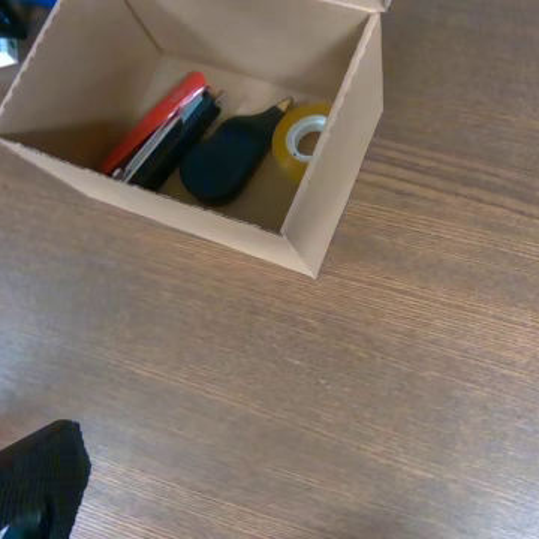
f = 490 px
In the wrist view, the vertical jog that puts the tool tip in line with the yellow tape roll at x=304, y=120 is 24 millimetres up.
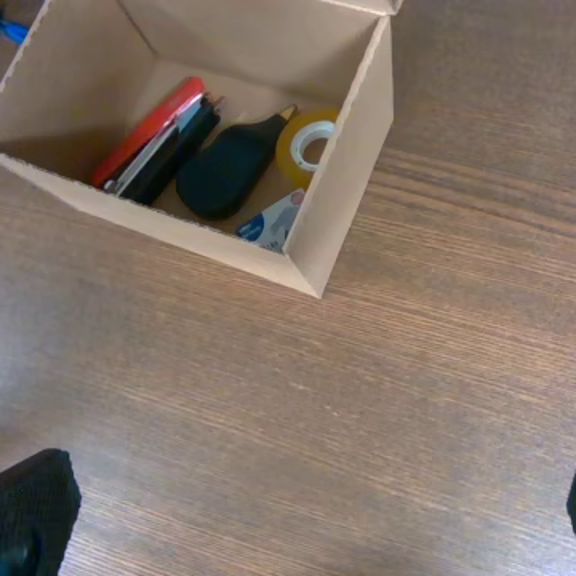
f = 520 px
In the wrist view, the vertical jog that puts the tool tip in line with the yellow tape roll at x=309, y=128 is 24 millimetres up.
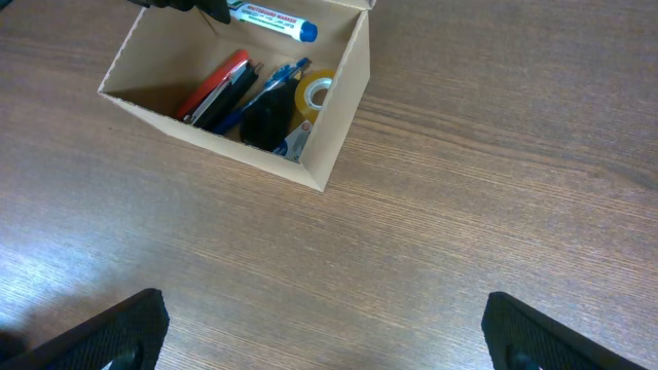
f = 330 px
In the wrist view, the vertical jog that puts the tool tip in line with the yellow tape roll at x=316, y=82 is 24 millimetres up.
